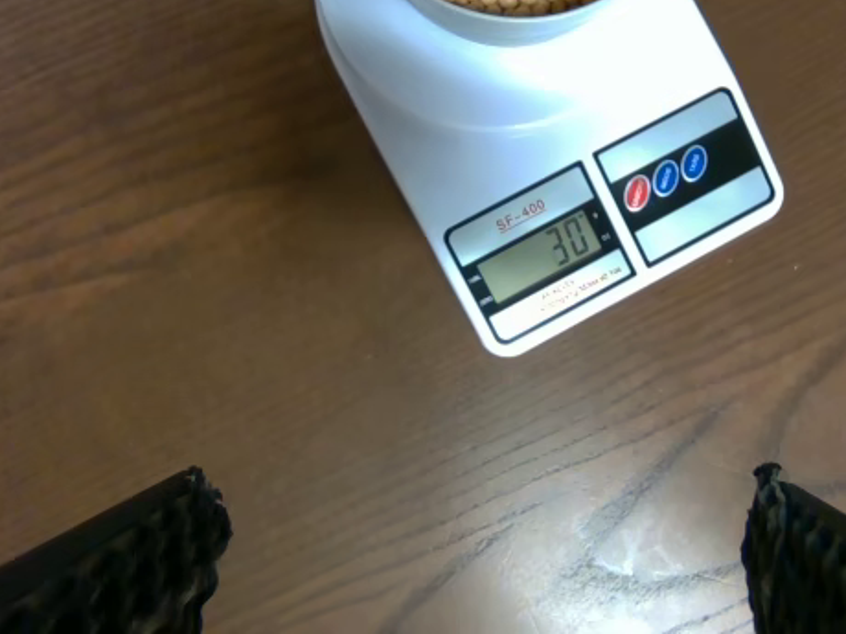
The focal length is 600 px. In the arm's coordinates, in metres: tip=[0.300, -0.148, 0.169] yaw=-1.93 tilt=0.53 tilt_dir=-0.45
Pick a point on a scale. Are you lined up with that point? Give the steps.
Scale: pixel (572, 147)
Going straight down, the gripper lands at: (467, 405)
Gap right in the image ≈ 0.044 m
Gap up in the image ≈ 0.111 m
Image right, in the arm's axes = (cos(yaw), sin(yaw)) = (cos(-1.93), sin(-1.93)) = (-0.352, -0.936)
Image up, in the arm's axes = (-sin(yaw), cos(yaw)) = (0.936, -0.352)
Move = gap right × image right + gap up × image up = 0.044 × (-0.352, -0.936) + 0.111 × (0.936, -0.352) = (0.088, -0.080) m
Target = tip + move = (0.300, -0.148) + (0.088, -0.080) = (0.388, -0.228) m
Distance to move = √(0.088² + (-0.080)²) = 0.119 m
Lined up (within 0.02 m)? 0.119 ≥ 0.02, so no
